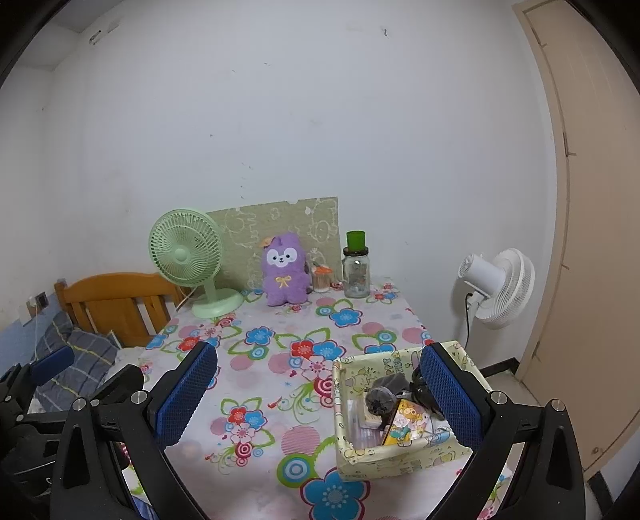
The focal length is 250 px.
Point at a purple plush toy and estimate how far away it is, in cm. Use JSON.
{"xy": [285, 282], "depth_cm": 69.6}
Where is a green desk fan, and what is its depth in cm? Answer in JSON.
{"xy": [185, 241], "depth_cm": 54.9}
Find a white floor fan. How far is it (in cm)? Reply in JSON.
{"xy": [503, 282], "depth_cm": 64.3}
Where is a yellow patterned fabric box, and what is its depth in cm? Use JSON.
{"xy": [356, 373], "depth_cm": 33.5}
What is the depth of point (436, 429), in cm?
25.1
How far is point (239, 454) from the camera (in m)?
0.276
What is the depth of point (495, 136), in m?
0.656
